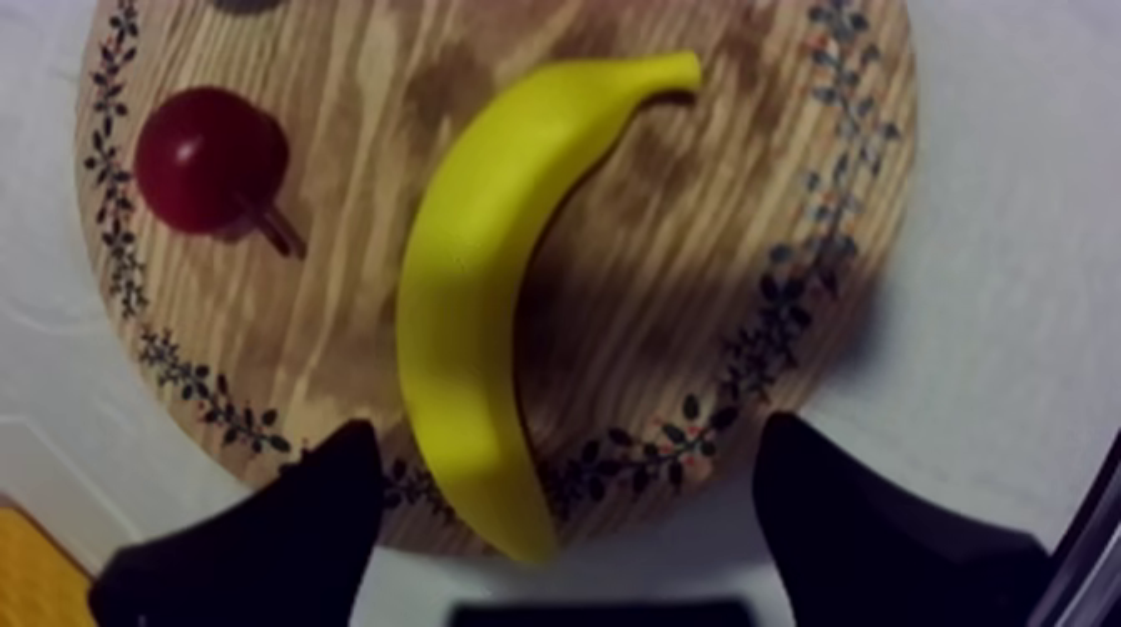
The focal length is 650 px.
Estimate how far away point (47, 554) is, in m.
0.278
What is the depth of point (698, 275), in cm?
20.0
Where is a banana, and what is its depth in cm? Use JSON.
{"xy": [546, 127], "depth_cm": 17.5}
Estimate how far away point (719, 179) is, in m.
0.197
